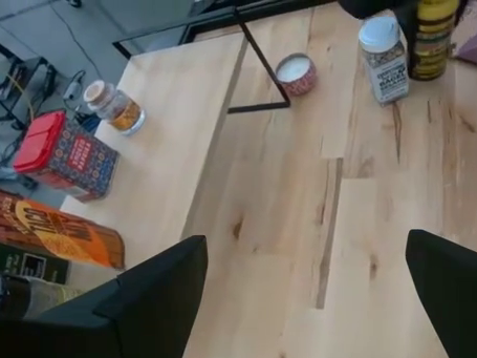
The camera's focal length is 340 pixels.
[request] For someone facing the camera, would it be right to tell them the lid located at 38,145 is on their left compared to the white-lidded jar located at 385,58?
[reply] no
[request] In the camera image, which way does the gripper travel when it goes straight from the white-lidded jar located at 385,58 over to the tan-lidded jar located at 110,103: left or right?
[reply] left
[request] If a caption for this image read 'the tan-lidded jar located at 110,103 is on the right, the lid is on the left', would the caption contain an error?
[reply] no
